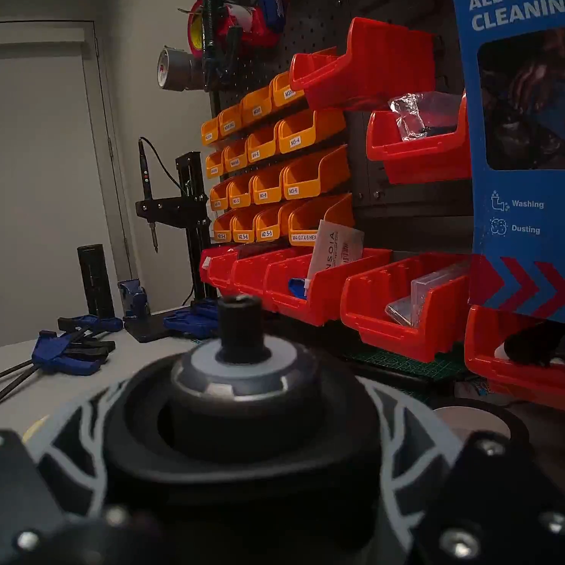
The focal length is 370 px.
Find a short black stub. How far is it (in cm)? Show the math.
Location: (237, 323)
Endpoints: (219, 330), (263, 329)
Size in pixels = sqrt((263 - 219)^2 + (330 - 329)^2) = 44 px
Actual size ≈ 1.1 cm
Distance = focal length * actual size / size in pixels = 370 * 1.1 / 44 = 9.3 cm
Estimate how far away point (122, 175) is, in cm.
230.2
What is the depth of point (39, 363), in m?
0.618
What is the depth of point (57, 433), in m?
0.079
